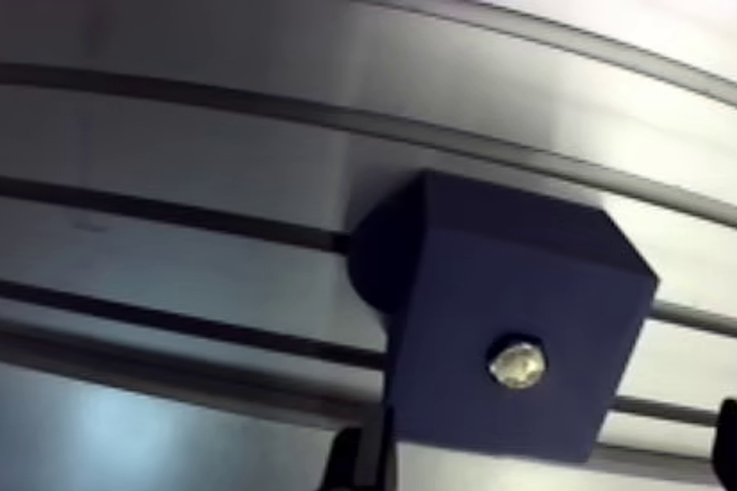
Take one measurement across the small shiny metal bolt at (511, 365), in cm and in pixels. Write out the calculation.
True span ≈ 1.8 cm
Endpoints: (489, 365), (545, 365)
Span in pixels = 545 − 489 = 56 px
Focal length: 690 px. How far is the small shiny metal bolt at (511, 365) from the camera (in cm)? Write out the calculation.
Distance = focal length × true span ÷ span in pixels = 690 × 1.8 ÷ 56 = 22.2 cm
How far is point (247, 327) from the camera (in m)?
0.289
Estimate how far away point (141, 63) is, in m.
0.228
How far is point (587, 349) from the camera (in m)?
0.217
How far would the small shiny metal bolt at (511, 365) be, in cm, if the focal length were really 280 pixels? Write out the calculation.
Distance = focal length × true span ÷ span in pixels = 280 × 1.8 ÷ 56 = 9.0 cm
